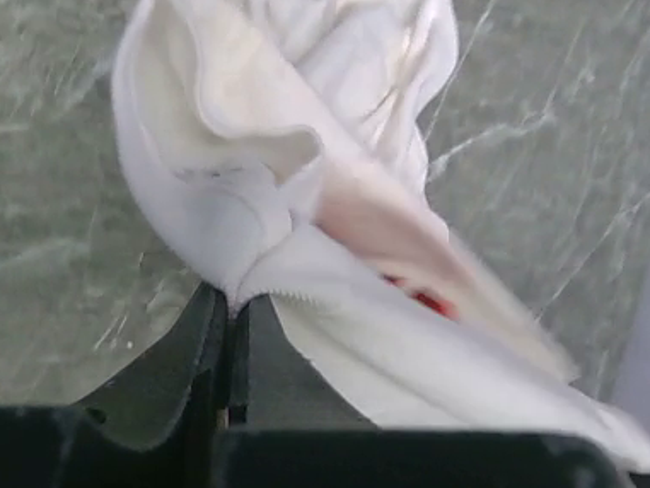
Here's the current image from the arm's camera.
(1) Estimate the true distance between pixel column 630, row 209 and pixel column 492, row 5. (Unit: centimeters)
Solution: Around 30.7 centimeters.
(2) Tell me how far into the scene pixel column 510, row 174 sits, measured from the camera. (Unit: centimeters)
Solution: About 60.2 centimeters.
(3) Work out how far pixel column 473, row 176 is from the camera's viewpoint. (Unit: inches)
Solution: Somewhere near 22.6 inches.
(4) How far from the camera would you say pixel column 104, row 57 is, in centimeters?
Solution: Looks like 36.5 centimeters.
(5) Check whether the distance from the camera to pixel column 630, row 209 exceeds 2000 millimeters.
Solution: no
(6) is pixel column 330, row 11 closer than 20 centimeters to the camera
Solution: no
